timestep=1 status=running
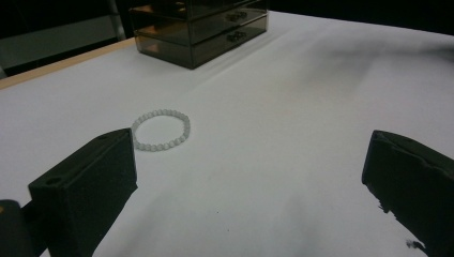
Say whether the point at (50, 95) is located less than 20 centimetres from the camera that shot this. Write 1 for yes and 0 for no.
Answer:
0
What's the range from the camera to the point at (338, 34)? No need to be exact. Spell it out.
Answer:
Forty-seven centimetres
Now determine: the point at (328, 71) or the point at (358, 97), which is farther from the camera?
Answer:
The point at (328, 71)
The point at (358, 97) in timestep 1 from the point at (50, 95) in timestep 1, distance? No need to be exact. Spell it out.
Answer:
Thirty-nine centimetres
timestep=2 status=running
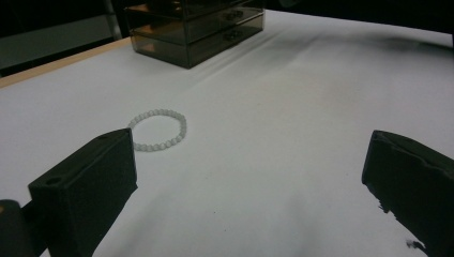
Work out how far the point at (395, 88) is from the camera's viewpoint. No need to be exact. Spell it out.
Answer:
Thirty centimetres
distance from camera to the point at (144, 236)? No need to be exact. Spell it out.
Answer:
Fifteen centimetres
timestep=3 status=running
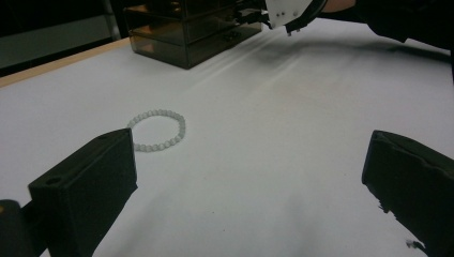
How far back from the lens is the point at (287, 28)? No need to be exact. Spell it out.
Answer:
Thirty-four centimetres
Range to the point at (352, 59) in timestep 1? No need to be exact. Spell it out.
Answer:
Thirty-seven centimetres
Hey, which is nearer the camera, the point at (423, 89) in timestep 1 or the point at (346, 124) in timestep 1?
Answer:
The point at (346, 124) in timestep 1
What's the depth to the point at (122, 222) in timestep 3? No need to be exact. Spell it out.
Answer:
Sixteen centimetres
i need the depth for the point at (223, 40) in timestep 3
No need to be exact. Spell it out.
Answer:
Thirty-nine centimetres
